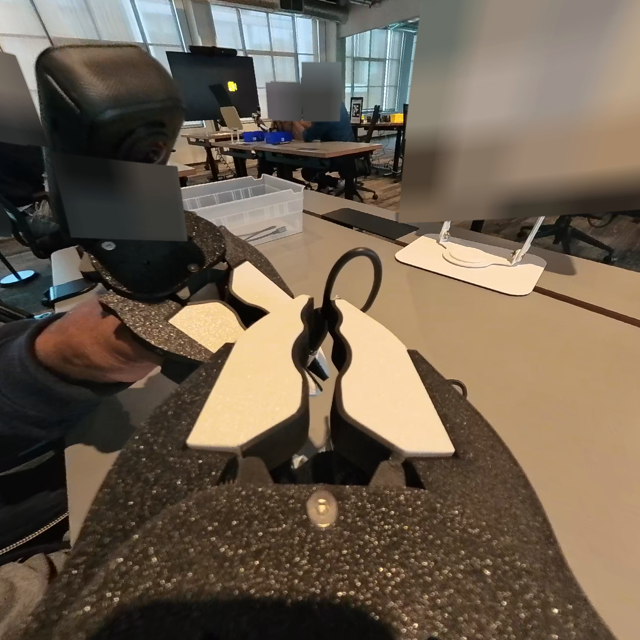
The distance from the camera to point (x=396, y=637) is 0.037 m.
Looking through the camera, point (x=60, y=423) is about 0.234 m away.
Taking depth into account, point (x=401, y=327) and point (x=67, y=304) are 0.538 m apart.
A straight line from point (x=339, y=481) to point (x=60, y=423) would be 0.245 m long.
